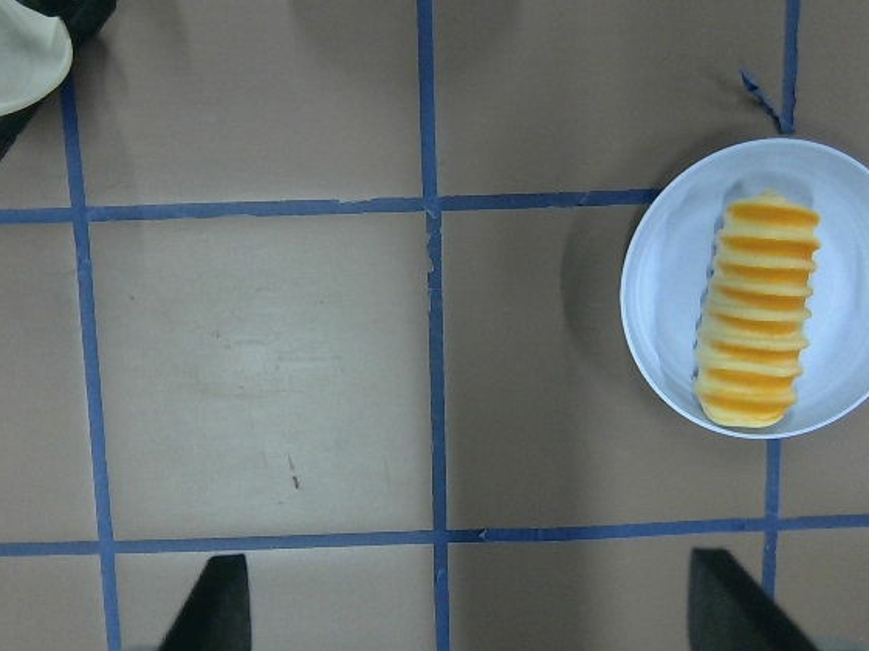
Checking: how far is the bread at [750, 332] from my camera right now?
A: 76.5 cm B: 27.4 cm C: 45.8 cm D: 16.4 cm

C

I'm curious how long the bread at [750, 332] is.
A: 9.7 cm B: 15.2 cm

B

